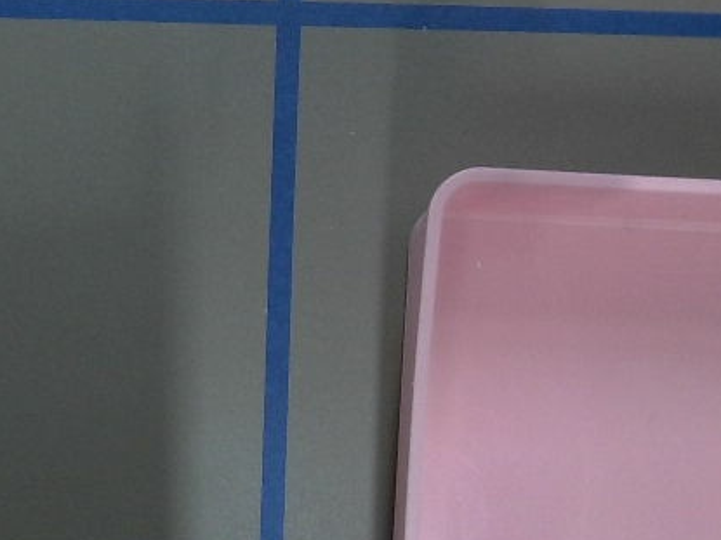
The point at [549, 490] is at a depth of 0.342 m.
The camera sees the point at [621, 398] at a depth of 0.342 m.
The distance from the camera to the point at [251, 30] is 0.328 m.
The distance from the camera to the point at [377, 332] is 0.337 m.
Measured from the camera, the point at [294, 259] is 0.333 m away.
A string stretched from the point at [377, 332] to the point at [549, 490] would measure 0.097 m.
